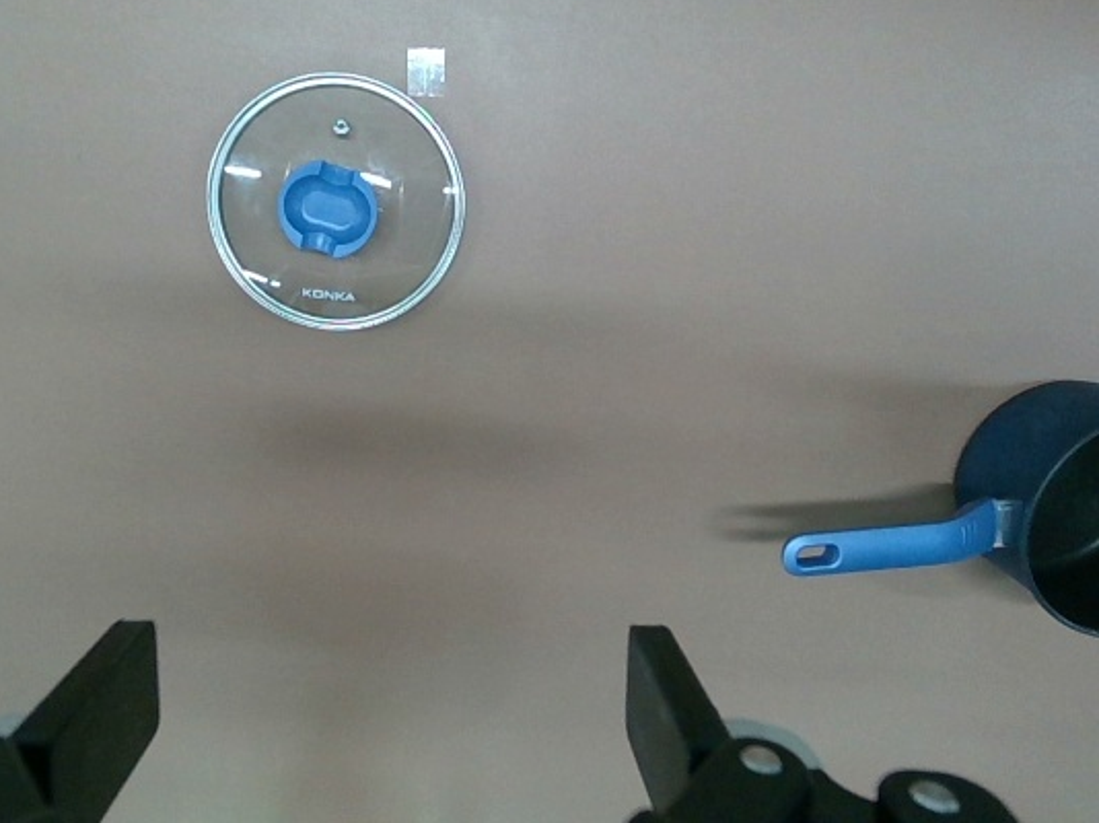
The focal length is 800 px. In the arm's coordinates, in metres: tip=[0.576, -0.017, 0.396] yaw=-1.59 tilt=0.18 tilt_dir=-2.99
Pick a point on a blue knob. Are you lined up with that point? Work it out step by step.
Blue knob: at (328, 200)
Spot straight below the gripper: (413, 278)
Offset right in the image: about -0.049 m
Offset up in the image: about 0.059 m
Image right, in the arm's axes = (cos(yaw), sin(yaw)) = (cos(-1.59), sin(-1.59)) = (-0.019, -1.000)
Image up, in the arm's axes = (-sin(yaw), cos(yaw)) = (1.000, -0.019)
Move = offset right * image right + offset up * image up = -0.049 * (-0.019, -1.000) + 0.059 * (1.000, -0.019) = (0.060, 0.048) m
Goal = tip + move = (0.576, -0.017) + (0.060, 0.048) = (0.636, 0.031) m
Length of the move = sqrt(0.060^2 + 0.048^2) = 0.077 m
Lined up (within 0.02 m)? 0.077 >= 0.02, so no
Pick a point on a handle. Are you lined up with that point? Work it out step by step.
Handle: at (863, 550)
Spot straight below the gripper: (413, 278)
Offset right in the image: about 0.282 m
Offset up in the image: about -0.163 m
Image right, in the arm's axes = (cos(yaw), sin(yaw)) = (cos(-1.59), sin(-1.59)) = (-0.019, -1.000)
Image up, in the arm's axes = (-sin(yaw), cos(yaw)) = (1.000, -0.019)
Move = offset right * image right + offset up * image up = 0.282 * (-0.019, -1.000) + (-0.163) * (1.000, -0.019) = (-0.168, -0.279) m
Goal = tip + move = (0.576, -0.017) + (-0.168, -0.279) = (0.408, -0.296) m
Length of the move = sqrt((-0.168)^2 + (-0.279)^2) = 0.326 m
Lined up (within 0.02 m)? 0.326 >= 0.02, so no
